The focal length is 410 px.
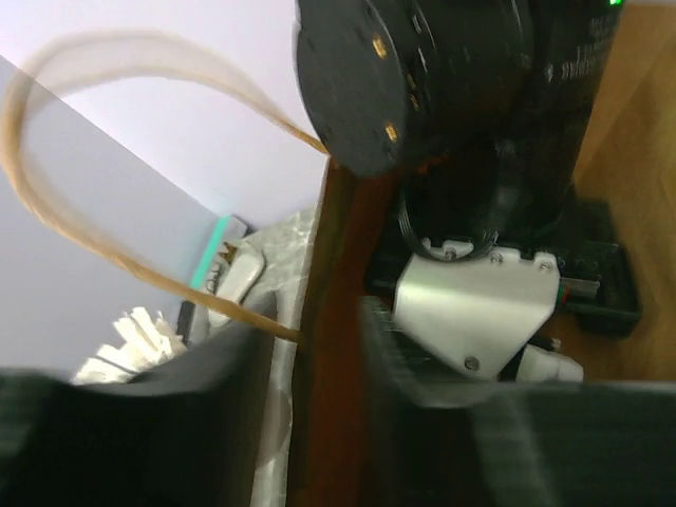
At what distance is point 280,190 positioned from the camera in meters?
0.82

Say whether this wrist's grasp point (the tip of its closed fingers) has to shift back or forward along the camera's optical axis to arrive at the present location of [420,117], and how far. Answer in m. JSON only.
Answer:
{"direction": "back", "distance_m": 0.040}

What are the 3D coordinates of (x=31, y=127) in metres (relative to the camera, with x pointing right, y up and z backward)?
(-0.483, 0.204, -0.647)

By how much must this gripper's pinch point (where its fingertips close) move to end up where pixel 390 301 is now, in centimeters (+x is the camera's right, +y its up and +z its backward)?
(3.3, -0.5, -6.0)

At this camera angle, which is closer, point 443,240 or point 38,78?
point 443,240

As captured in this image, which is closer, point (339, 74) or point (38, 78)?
point (339, 74)

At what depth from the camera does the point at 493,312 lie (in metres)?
0.14

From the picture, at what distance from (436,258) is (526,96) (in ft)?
0.23

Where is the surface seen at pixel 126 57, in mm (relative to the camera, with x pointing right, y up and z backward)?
(-319, 301, -621)

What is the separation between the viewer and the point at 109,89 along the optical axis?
2.191 feet

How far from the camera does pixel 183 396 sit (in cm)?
6.1

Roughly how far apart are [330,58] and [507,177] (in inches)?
3.69

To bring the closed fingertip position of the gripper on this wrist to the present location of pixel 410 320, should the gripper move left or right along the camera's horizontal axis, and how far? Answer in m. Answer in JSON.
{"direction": "right", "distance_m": 0.033}

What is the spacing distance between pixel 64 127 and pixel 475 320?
779 mm

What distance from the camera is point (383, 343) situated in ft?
0.32

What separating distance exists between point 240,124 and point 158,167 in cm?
21.4

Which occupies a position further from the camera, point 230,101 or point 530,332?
point 230,101

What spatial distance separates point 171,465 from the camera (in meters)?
0.06

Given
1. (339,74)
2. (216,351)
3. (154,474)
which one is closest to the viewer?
(154,474)

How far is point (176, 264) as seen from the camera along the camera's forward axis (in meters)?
0.81

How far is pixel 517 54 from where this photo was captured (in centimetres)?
12.3

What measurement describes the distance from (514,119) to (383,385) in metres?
0.12

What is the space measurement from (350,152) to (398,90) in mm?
31

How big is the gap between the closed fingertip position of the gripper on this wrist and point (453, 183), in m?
0.09

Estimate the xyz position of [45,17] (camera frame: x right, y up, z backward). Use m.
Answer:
(-0.414, 0.340, -0.583)

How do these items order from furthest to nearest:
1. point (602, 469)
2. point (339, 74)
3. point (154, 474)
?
point (339, 74) → point (154, 474) → point (602, 469)

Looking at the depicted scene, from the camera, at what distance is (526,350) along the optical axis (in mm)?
140
